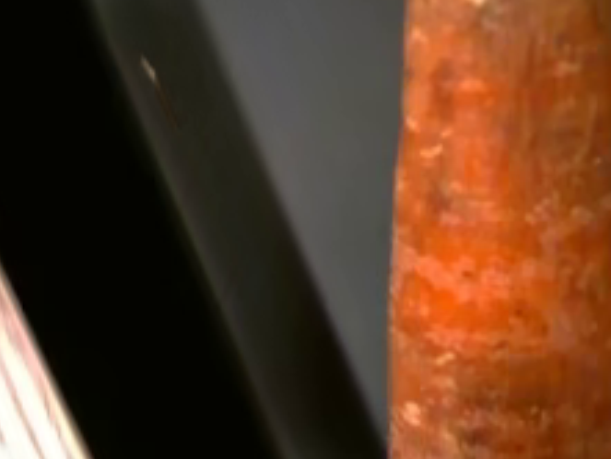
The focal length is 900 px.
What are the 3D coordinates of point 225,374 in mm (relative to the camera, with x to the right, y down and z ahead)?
(-14, 27, 172)

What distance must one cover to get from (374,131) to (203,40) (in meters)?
0.03

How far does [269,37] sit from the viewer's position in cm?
16.5

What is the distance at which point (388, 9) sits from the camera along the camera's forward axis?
0.521 ft

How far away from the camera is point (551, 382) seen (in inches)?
2.79

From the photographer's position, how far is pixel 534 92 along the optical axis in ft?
0.23

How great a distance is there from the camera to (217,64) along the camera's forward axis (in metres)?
0.17

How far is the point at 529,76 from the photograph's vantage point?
0.07 meters

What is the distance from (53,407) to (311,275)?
6.1cm

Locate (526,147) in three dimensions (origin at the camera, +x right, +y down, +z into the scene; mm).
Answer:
(18, -7, 70)

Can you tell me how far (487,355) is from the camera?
2.82 inches

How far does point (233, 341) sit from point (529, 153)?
0.11m

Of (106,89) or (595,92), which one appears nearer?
(595,92)

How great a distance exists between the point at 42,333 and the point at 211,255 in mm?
39

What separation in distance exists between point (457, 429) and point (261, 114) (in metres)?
0.10

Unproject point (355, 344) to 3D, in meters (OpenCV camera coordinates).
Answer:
(0.010, 0.021, 0.167)

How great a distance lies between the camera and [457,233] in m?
0.07

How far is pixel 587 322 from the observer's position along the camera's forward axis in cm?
7.1

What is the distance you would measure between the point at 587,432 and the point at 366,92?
10.0cm

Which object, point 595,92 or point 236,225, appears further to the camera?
point 236,225
